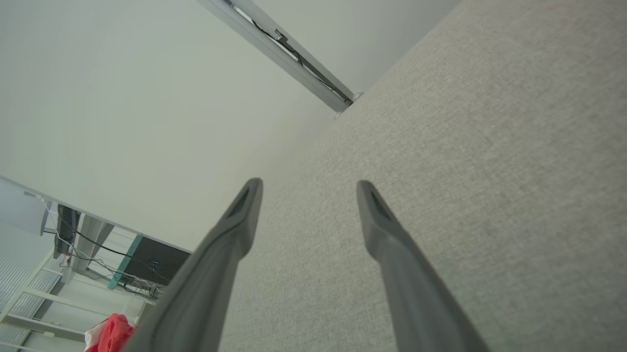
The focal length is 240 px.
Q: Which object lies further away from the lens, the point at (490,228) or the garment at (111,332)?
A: the garment at (111,332)
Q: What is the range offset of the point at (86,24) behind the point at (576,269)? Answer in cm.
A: 45.3 cm
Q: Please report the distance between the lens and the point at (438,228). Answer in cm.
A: 15.2 cm
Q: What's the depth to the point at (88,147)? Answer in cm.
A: 77.8 cm
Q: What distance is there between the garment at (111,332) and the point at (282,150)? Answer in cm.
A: 57.6 cm
